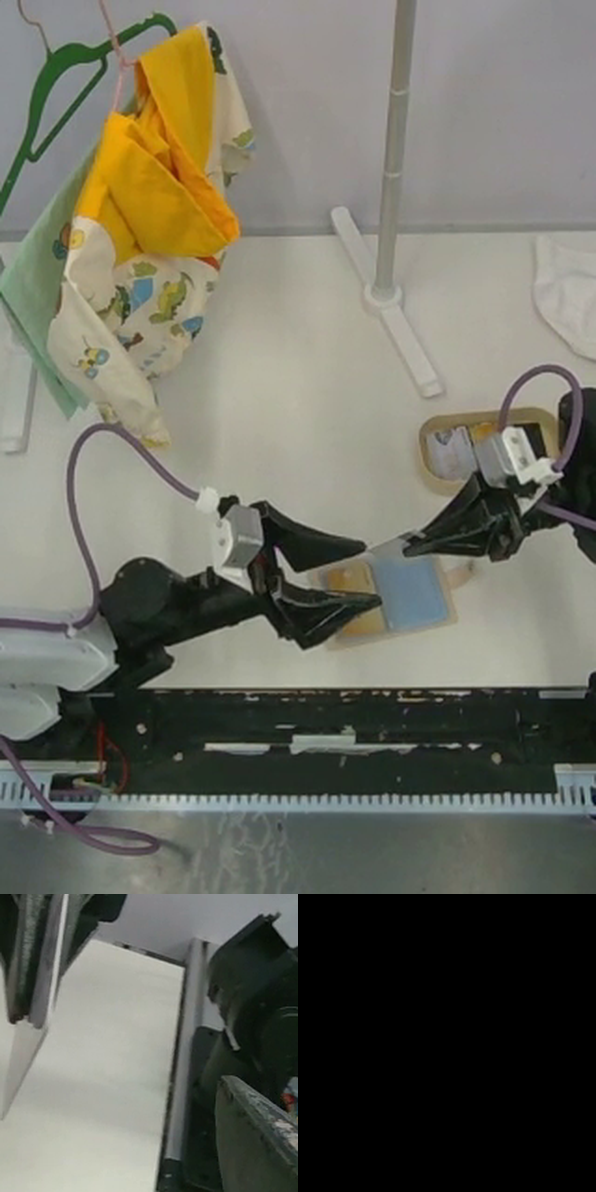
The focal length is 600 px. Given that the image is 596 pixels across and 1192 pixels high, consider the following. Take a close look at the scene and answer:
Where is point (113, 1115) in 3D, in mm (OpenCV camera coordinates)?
(-28, 54, 446)

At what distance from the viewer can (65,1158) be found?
1.308 ft

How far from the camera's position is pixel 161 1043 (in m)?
0.541

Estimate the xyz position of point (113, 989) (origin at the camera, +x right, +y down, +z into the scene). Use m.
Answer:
(-0.037, -0.054, 0.589)

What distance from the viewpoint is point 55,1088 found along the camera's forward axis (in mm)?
450

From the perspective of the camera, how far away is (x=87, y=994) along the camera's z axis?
566 millimetres

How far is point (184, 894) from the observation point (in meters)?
0.713

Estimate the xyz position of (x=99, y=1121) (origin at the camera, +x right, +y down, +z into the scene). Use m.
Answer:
(-0.037, 0.057, 0.436)

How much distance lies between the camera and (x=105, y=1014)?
54.9cm

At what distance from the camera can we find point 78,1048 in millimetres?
496

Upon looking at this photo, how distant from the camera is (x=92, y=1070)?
0.480 meters

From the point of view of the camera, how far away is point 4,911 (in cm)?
21.3

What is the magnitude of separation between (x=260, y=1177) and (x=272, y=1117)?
0.49 inches
